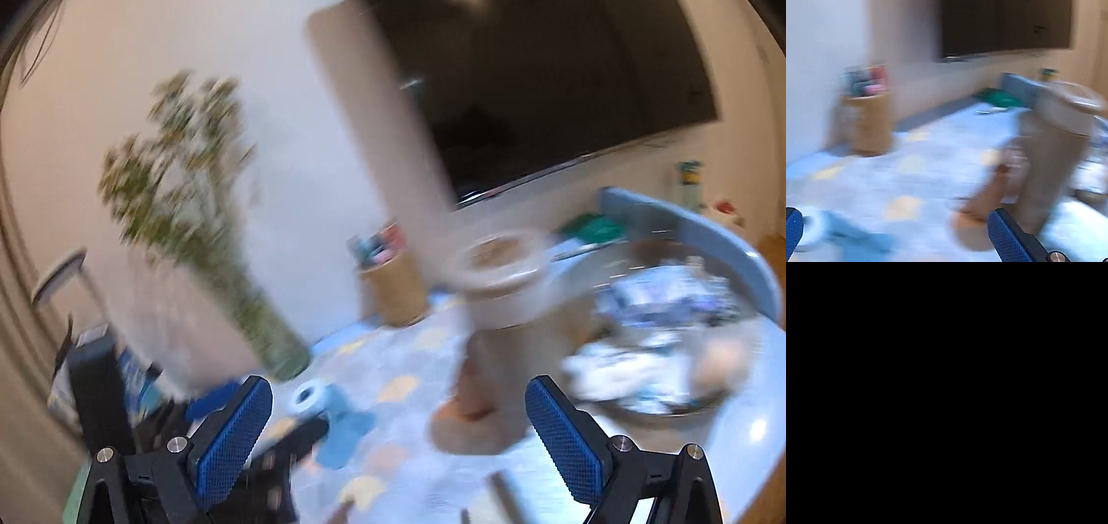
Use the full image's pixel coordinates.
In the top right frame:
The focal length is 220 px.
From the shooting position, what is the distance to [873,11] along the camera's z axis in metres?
0.360

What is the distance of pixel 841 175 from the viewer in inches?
13.27

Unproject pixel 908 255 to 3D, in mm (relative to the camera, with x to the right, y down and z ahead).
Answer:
(-41, 151, 241)

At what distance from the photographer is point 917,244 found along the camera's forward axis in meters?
0.255

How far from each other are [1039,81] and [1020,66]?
27.6 centimetres

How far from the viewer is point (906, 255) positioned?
0.240 metres

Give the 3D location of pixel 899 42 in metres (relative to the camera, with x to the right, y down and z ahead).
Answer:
(-0.091, -0.183, 0.432)

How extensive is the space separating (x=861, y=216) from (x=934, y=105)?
0.368 metres

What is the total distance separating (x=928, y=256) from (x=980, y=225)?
0.085m

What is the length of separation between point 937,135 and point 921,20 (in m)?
0.252

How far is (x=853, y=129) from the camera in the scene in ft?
1.219

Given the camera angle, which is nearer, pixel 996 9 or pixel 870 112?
pixel 870 112

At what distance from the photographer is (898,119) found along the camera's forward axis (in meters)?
0.519

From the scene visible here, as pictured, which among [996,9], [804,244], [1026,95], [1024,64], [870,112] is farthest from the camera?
[1024,64]

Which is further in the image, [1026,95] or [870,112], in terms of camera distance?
[1026,95]

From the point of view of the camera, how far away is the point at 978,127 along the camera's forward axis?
20.63 inches

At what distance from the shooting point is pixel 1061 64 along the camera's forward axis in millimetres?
1240

